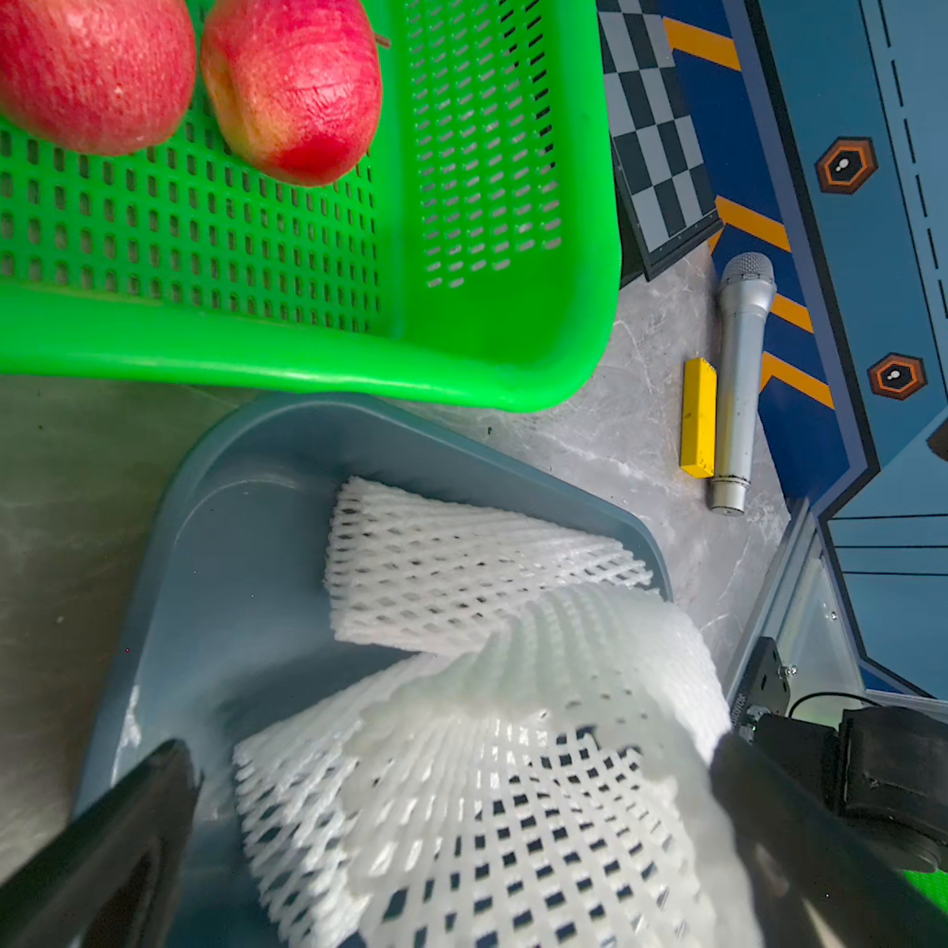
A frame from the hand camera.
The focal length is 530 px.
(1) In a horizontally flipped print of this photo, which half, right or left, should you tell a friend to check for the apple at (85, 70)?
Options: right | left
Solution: right
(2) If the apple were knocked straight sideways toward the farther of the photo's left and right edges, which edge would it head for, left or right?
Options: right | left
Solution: right
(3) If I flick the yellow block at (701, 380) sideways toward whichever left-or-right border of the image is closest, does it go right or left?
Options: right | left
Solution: right
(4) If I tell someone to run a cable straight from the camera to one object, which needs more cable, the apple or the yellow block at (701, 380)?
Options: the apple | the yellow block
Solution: the yellow block
